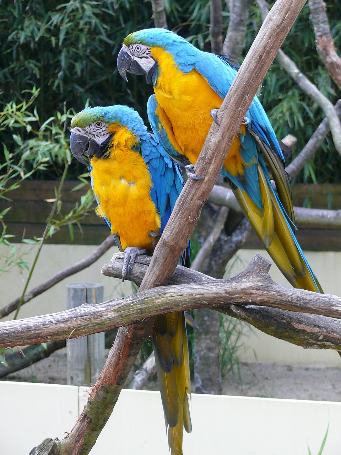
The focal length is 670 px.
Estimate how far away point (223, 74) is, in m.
1.438
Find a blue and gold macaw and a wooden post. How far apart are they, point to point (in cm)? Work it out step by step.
Blue and gold macaw: at (190, 128), depth ≈ 148.0 cm
Wooden post: at (87, 345), depth ≈ 202.3 cm
Gap across the image ≈ 64.7 cm
Depth gap = 202.3 - 148.0 = 54.3 cm
Distance = sqrt(gap across the image^2 + depth gap^2) = sqrt(64.7^2 + 54.3^2) = 84.5 cm
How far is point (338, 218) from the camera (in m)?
1.992
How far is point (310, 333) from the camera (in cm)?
137.9
